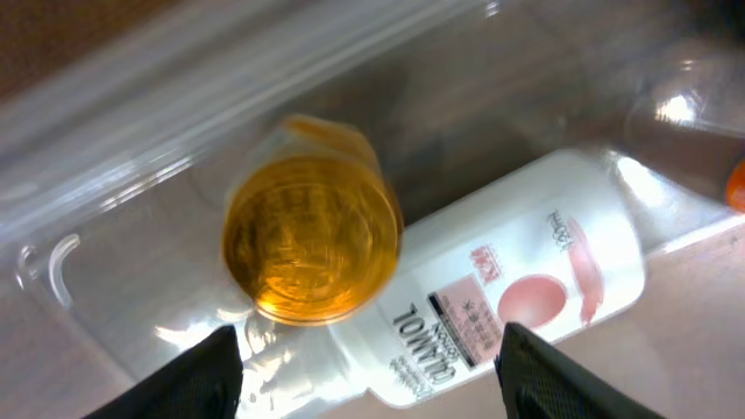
<question>Does moving the white bottle at 524,256 a short way to the left in the image take it farther from the yellow-capped bottle at 314,225?</question>
<answer>No.</answer>
<question>In a Ken Burns effect going from the yellow-capped bottle at 314,225 to the white bottle at 524,256, does the view drift left or right?</question>
<answer>Right.</answer>
